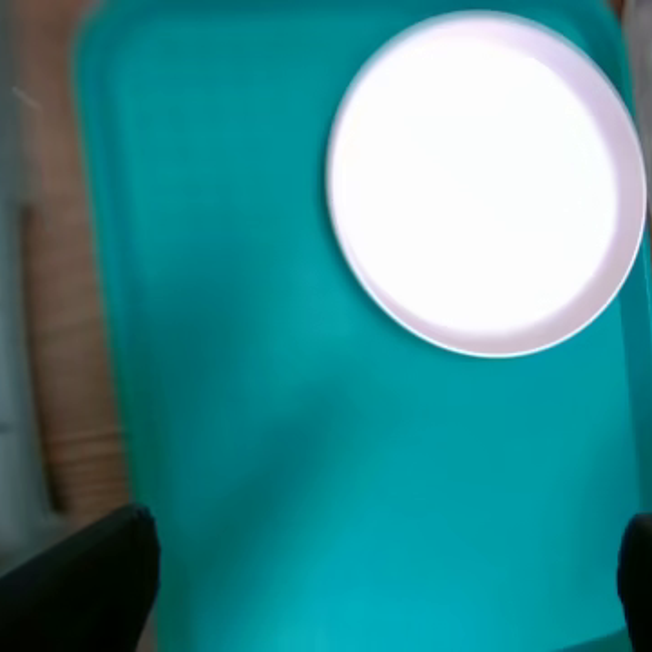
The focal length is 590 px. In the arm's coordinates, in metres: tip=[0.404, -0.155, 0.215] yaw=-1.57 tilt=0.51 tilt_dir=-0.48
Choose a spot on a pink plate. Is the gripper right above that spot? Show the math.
Pink plate: pixel (488, 196)
Where the gripper would land: (283, 386)
Error right in the image ≈ 0.113 m
Error up in the image ≈ 0.107 m
Image right, in the arm's axes = (cos(yaw), sin(yaw)) = (cos(-1.57), sin(-1.57)) = (0.001, -1.000)
Image up, in the arm's axes = (-sin(yaw), cos(yaw)) = (1.000, 0.001)
Move = error right · image right + error up · image up = 0.113 · (0.001, -1.000) + 0.107 · (1.000, 0.001) = (0.107, -0.113) m
Target = tip + move = (0.404, -0.155) + (0.107, -0.113) = (0.511, -0.268) m
Length of the move = √(0.107² + (-0.113)²) = 0.156 m
Lined up (within 0.02 m)? 0.156 ≥ 0.02, so no
